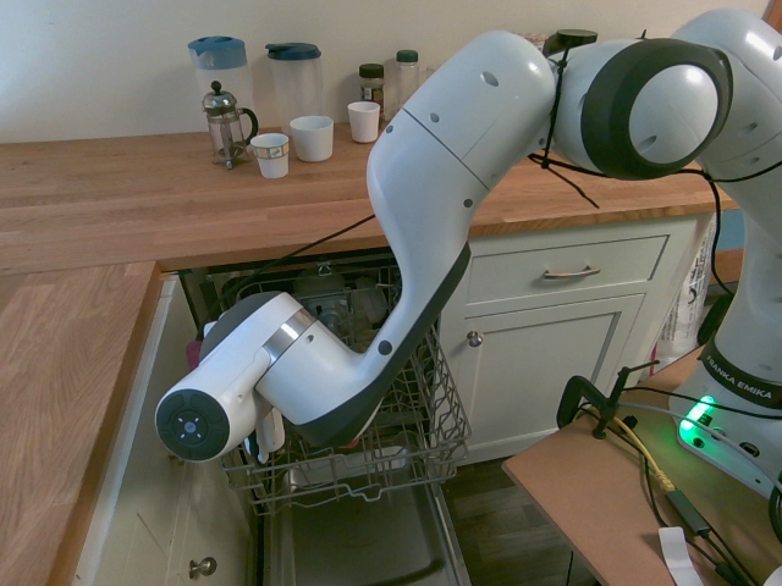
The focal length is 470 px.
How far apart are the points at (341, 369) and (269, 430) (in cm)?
20.2
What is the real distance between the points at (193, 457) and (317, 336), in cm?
15.7
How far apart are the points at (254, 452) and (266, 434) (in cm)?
2.7
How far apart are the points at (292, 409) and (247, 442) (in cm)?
17.7
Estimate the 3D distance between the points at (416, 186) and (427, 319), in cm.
12.1
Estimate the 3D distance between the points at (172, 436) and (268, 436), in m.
0.19
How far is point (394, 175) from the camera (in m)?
0.37
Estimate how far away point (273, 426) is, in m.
0.63
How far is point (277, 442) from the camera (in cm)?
63.4
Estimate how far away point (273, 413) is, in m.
0.64
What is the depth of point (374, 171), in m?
0.39
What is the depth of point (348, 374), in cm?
46.4
